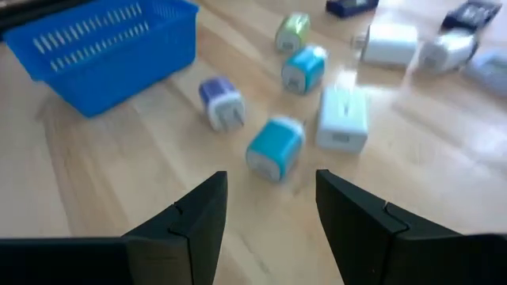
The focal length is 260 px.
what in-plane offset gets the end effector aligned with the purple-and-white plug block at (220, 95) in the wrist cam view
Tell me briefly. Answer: Translate 3.5 cm to the left and 1.8 cm up.
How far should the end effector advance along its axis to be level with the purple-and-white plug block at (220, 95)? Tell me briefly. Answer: Something like 10.7 cm.
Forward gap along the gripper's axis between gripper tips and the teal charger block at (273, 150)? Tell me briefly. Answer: 5.9 cm forward.
